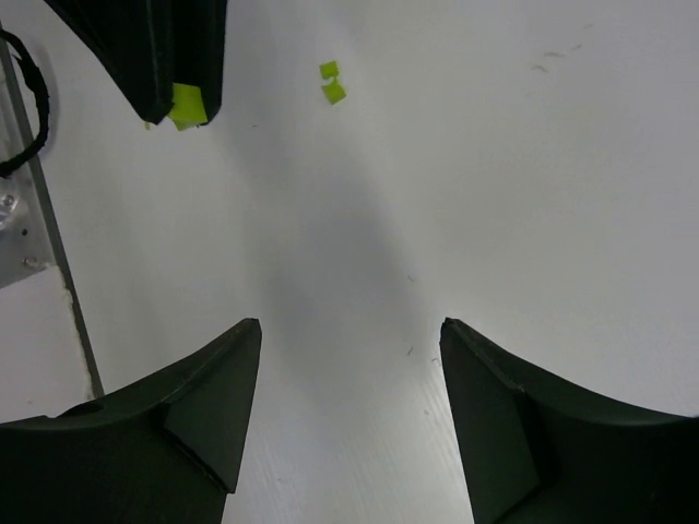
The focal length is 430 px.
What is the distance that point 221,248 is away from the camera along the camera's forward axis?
38.5 cm

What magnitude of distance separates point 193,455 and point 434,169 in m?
0.327

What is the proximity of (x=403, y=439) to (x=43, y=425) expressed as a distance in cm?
31.9

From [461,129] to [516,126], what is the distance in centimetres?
4.7

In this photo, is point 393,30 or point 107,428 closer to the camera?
point 107,428

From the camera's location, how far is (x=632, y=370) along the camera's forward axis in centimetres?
33.9

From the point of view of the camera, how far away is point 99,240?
398mm

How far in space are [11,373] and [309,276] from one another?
0.286 meters

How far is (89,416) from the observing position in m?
0.071

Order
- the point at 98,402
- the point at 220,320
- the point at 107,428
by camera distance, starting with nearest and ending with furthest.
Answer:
1. the point at 107,428
2. the point at 98,402
3. the point at 220,320

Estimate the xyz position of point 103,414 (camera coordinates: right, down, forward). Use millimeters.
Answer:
(-43, 25, 72)

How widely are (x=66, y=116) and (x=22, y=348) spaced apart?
0.226 metres

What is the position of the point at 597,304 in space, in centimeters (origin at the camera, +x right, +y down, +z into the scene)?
(19.6, 3.0, 34.8)

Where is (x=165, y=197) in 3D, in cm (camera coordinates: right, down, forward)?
(-17.8, -6.5, 39.7)

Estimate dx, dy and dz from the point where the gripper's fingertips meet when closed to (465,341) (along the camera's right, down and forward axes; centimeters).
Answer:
(3.3, -0.1, -2.9)

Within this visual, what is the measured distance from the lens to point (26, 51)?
1.318ft

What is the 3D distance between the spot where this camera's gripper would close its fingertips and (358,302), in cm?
21.8

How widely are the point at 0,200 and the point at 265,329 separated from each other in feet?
0.903

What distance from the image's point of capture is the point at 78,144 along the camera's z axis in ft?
1.355

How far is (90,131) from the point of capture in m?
0.413

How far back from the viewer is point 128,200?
400mm

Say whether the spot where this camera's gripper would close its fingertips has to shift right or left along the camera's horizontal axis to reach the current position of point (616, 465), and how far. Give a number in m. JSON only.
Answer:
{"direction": "right", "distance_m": 0.035}

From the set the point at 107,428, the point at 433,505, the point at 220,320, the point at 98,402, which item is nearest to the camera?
the point at 107,428

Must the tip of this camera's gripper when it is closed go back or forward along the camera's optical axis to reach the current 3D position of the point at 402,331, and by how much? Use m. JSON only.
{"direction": "forward", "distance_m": 0.211}

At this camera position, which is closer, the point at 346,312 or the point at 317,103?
the point at 346,312

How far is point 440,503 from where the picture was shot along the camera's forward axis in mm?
340

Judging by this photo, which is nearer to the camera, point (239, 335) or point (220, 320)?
point (239, 335)
